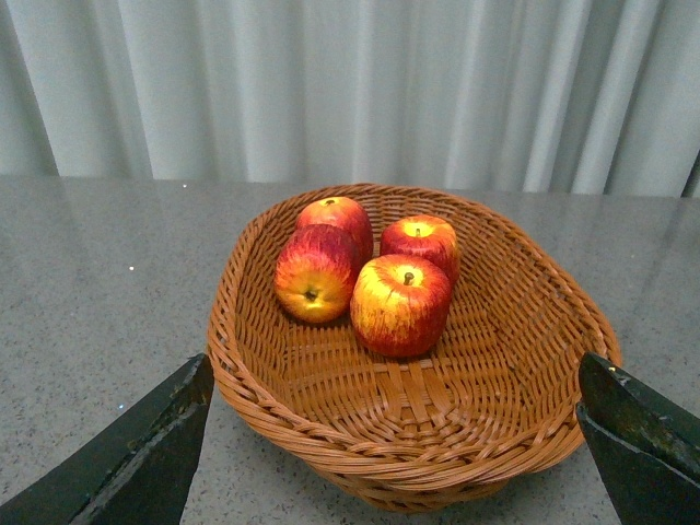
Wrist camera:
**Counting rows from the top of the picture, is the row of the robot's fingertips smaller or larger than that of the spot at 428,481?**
Smaller

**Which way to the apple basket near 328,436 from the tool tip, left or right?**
Left

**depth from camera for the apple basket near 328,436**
18.2 centimeters

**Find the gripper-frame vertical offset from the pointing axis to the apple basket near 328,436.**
Down: 8.2 centimeters

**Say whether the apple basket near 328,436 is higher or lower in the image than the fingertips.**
Lower

